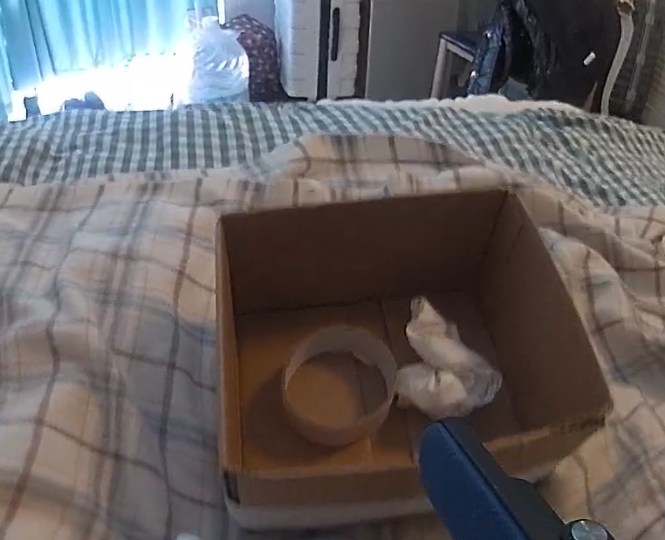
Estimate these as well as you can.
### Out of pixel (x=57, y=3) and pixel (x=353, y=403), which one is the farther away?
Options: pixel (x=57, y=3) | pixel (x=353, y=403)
pixel (x=57, y=3)

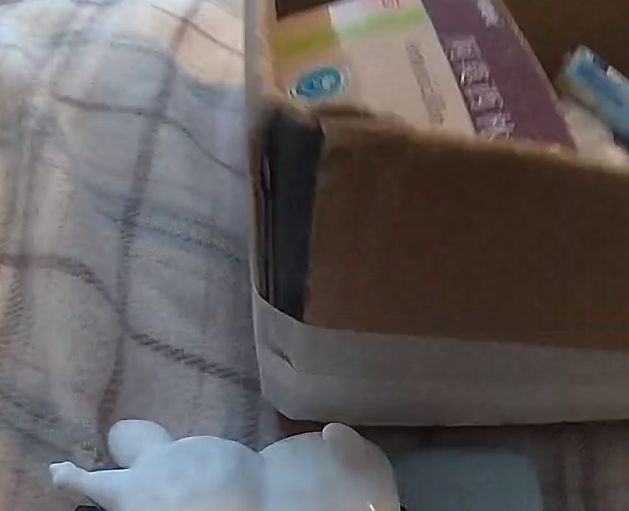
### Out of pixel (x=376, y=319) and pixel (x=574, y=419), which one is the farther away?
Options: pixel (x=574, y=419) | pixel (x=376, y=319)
pixel (x=574, y=419)

